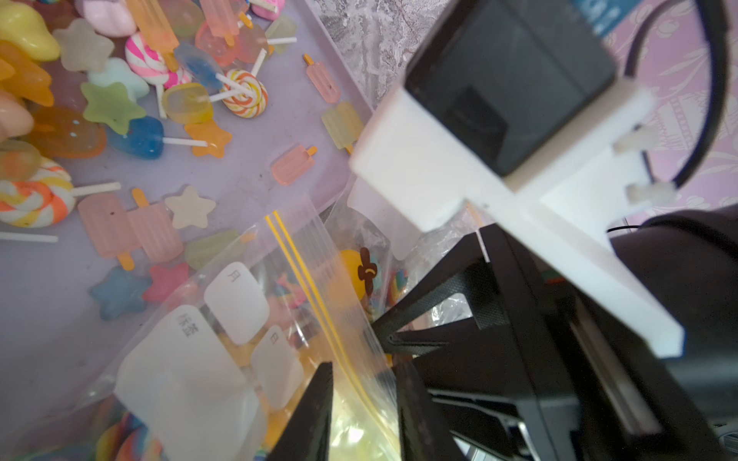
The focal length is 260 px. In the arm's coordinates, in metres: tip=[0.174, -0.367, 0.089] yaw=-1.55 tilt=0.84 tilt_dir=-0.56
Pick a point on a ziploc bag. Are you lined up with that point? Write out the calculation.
Ziploc bag: pixel (265, 315)
Going straight down, the gripper lands at: (347, 362)
Error right in the picture ≈ -0.033 m
Error up in the picture ≈ 0.019 m
Picture right, in the arm's axes = (cos(yaw), sin(yaw)) = (cos(-1.55), sin(-1.55)) = (0.021, -1.000)
Picture up, in the arm's axes = (-sin(yaw), cos(yaw)) = (1.000, 0.021)
Move = error right * picture right + error up * picture up = -0.033 * (0.021, -1.000) + 0.019 * (1.000, 0.021) = (0.018, 0.033) m
Target = tip + move = (0.174, -0.367) + (0.018, 0.033) = (0.192, -0.334) m
Length of the move = sqrt(0.018^2 + 0.033^2) = 0.038 m
Lined up (within 0.02 m)? 0.038 >= 0.02, so no
